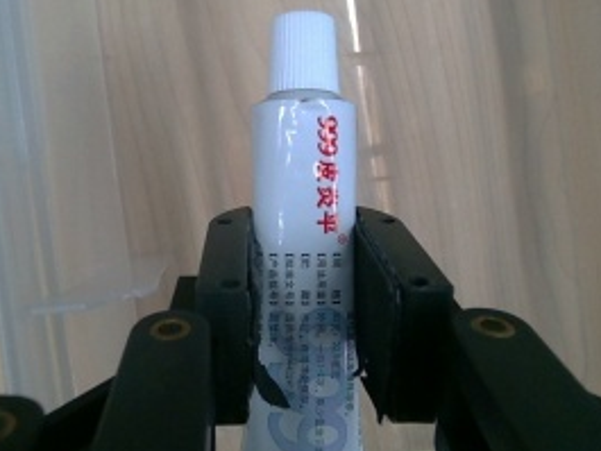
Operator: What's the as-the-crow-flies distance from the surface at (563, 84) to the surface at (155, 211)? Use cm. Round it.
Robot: 17 centimeters.
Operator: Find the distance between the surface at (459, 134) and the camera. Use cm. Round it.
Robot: 20 centimeters.
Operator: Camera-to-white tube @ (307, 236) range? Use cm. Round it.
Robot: 9 centimeters.
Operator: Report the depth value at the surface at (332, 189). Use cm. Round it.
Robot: 9 centimeters.
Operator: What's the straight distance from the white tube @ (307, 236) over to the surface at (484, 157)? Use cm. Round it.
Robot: 13 centimeters.
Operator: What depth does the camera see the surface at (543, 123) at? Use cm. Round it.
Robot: 20 centimeters.
